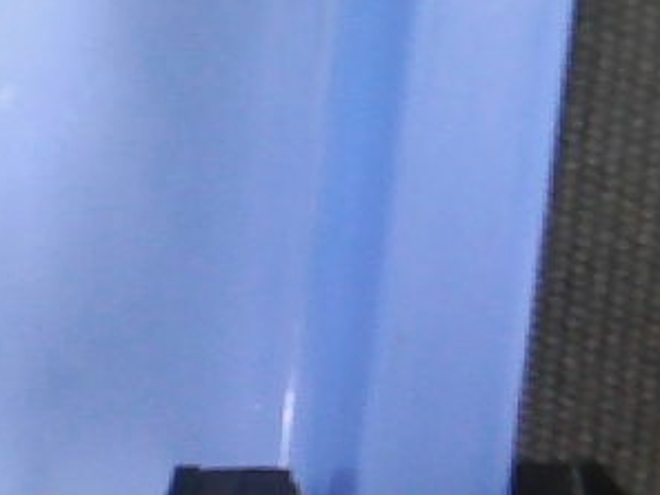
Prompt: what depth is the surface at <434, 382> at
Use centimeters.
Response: Roughly 10 cm

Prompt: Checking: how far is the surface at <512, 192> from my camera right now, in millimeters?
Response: Roughly 97 mm

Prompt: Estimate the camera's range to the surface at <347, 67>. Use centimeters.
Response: Roughly 13 cm

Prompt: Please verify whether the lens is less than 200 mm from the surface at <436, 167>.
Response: Yep

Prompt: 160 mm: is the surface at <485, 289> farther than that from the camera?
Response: Nope

